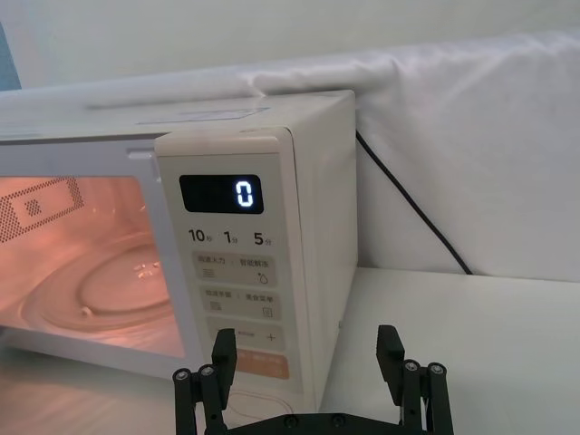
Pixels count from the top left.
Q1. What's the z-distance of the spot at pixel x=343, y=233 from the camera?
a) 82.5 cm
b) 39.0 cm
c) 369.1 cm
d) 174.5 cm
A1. b) 39.0 cm

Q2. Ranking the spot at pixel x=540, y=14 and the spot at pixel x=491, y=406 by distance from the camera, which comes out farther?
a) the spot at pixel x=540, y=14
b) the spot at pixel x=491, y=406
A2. a) the spot at pixel x=540, y=14

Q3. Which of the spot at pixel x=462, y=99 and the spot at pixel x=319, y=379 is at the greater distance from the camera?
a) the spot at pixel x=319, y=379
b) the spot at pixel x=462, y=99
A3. b) the spot at pixel x=462, y=99

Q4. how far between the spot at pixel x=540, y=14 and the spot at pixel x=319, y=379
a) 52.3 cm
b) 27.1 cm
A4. a) 52.3 cm

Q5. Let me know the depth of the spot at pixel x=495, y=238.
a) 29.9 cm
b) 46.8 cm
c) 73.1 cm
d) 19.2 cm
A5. b) 46.8 cm

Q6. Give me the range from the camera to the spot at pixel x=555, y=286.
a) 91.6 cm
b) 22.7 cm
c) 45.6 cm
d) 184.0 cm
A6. c) 45.6 cm

